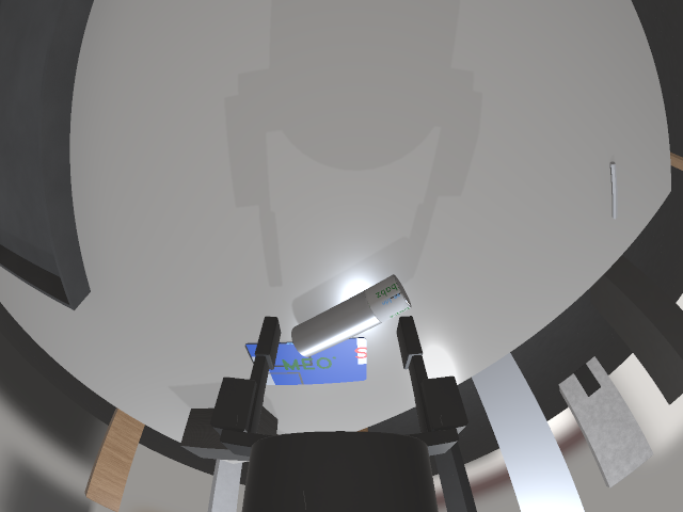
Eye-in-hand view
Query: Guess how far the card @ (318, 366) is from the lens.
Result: 19.0 cm.
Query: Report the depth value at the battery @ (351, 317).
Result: 14.1 cm.
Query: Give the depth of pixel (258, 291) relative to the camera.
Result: 15.3 cm.
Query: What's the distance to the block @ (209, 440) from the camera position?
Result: 19.6 cm.
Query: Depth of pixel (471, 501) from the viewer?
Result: 132.8 cm.
